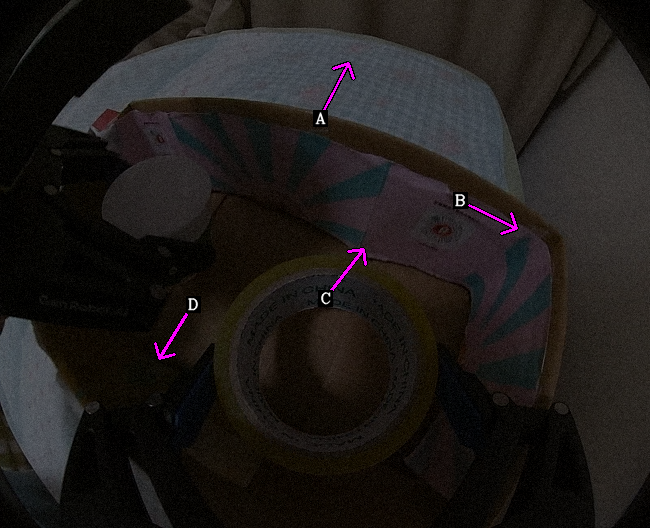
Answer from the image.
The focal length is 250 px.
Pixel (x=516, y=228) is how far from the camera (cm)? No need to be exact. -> 9
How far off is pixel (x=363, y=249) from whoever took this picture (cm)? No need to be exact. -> 17
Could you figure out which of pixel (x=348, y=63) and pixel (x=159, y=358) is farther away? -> pixel (x=348, y=63)
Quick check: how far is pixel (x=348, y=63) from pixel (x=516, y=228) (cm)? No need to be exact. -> 35
